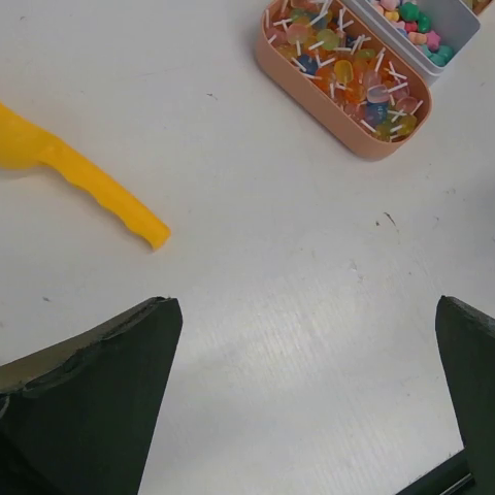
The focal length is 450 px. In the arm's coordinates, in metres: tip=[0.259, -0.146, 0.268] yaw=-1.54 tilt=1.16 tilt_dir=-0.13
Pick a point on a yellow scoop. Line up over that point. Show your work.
Yellow scoop: at (12, 144)
Going straight down, the gripper lands at: (207, 345)
Gap right in the picture ≈ -0.159 m
Gap up in the picture ≈ 0.143 m
Picture right, in the arm's axes = (cos(yaw), sin(yaw)) = (cos(-1.54), sin(-1.54)) = (0.031, -1.000)
Picture up, in the arm's axes = (-sin(yaw), cos(yaw)) = (1.000, 0.031)
Move = gap right · picture right + gap up · picture up = -0.159 · (0.031, -1.000) + 0.143 · (1.000, 0.031) = (0.138, 0.163) m
New position = tip + move = (0.259, -0.146) + (0.138, 0.163) = (0.397, 0.017) m
Distance to move = √(0.138² + 0.163²) = 0.214 m
Lined up already (within 0.02 m)? 0.214 ≥ 0.02, so no
